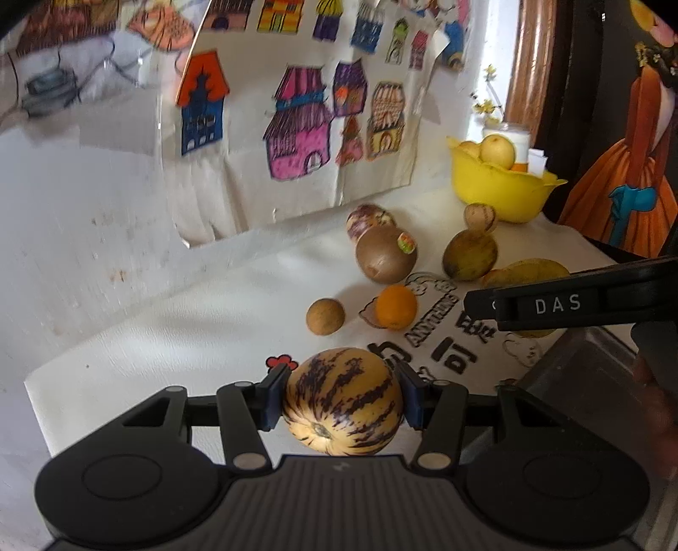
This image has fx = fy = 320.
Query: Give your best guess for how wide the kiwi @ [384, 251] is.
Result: 0.054 meters.
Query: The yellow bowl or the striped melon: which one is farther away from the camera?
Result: The yellow bowl.
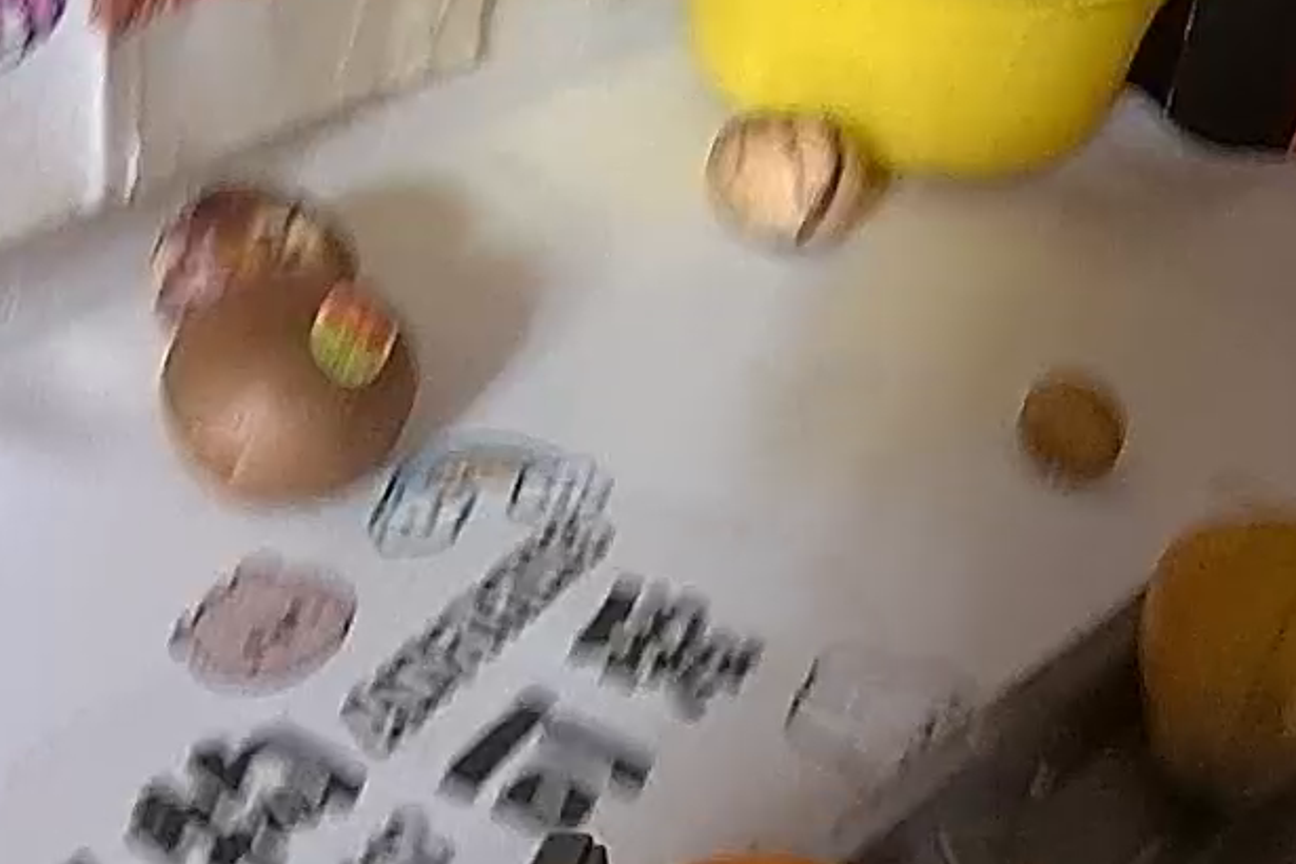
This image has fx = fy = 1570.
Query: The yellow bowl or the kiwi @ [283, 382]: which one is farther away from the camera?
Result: The yellow bowl.
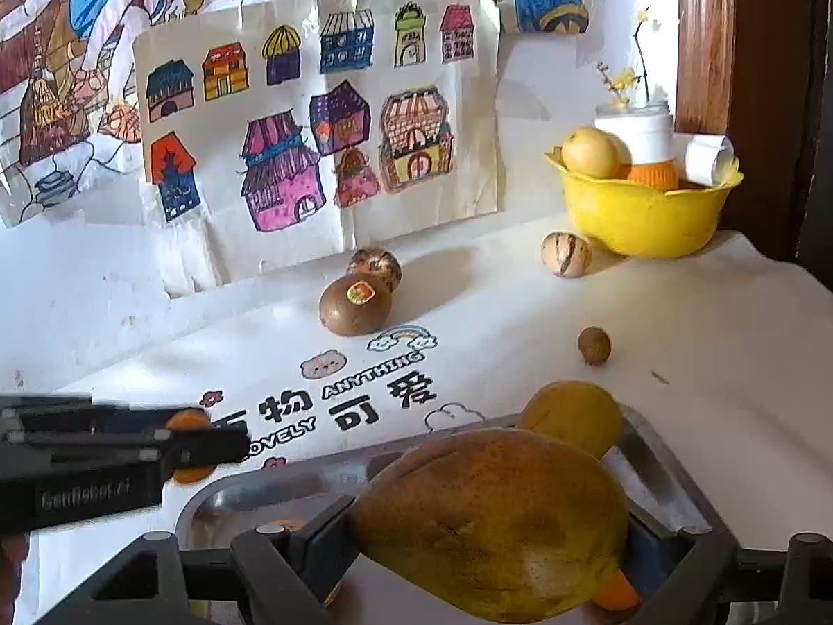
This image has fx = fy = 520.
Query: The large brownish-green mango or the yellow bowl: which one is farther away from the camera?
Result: The yellow bowl.
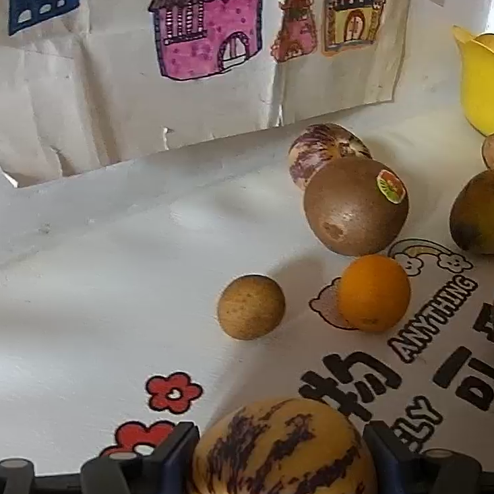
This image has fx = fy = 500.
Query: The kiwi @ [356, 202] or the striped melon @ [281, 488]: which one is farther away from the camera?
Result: The kiwi.
